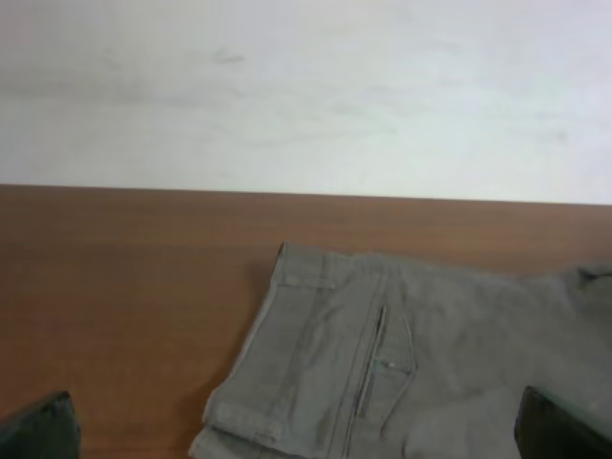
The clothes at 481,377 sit 12 in from the gripper's fingertips.
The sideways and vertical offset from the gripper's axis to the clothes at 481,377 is 5 in to the right and 7 in down.
